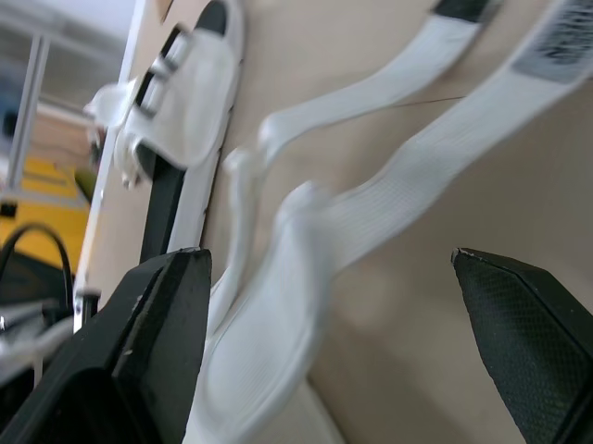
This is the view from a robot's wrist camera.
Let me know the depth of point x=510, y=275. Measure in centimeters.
7.5 cm.

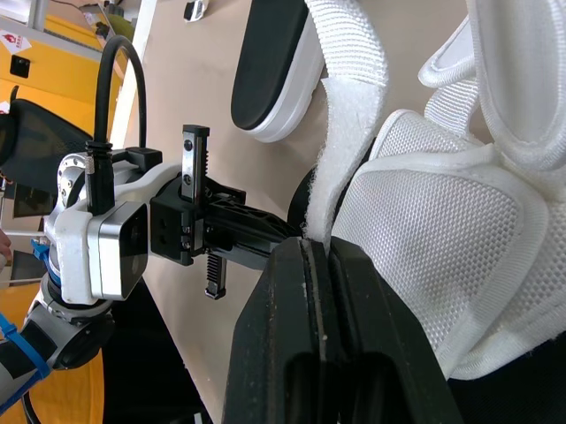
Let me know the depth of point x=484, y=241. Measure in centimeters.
10.4 cm.

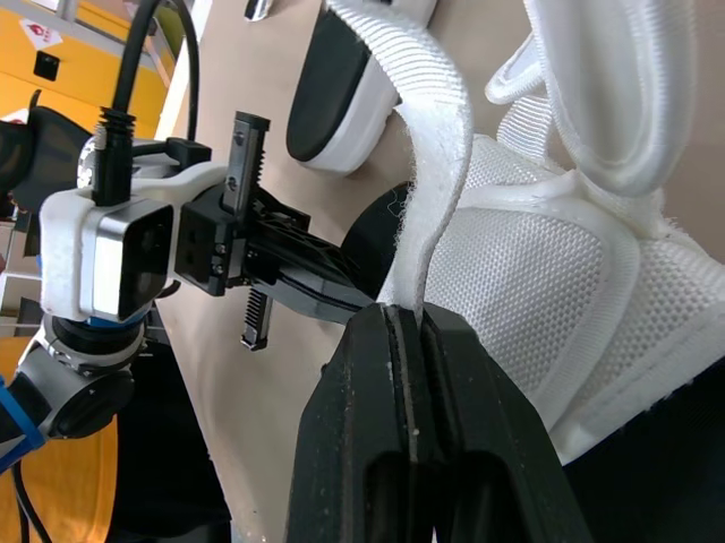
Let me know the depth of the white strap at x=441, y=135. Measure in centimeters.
7.7 cm.

